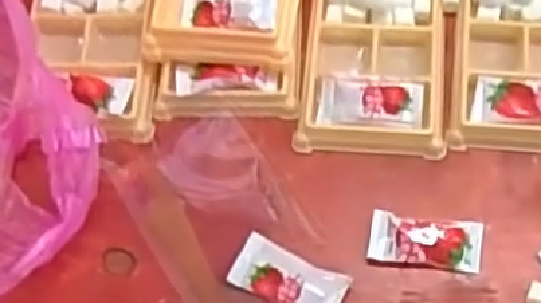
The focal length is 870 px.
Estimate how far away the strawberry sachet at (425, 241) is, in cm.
44.0
